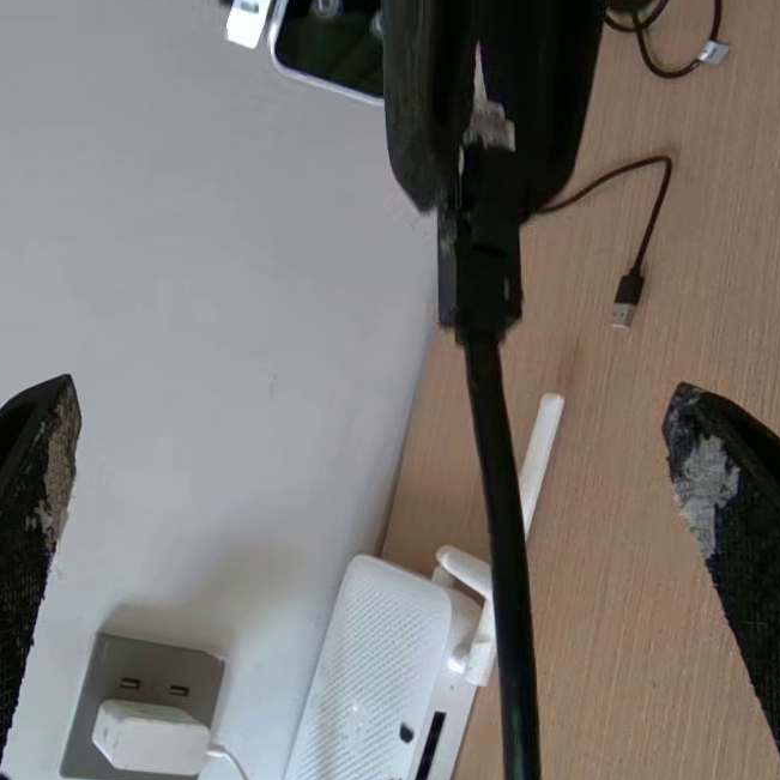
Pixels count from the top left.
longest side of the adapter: 7.1 centimeters
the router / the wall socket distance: 15.2 centimeters
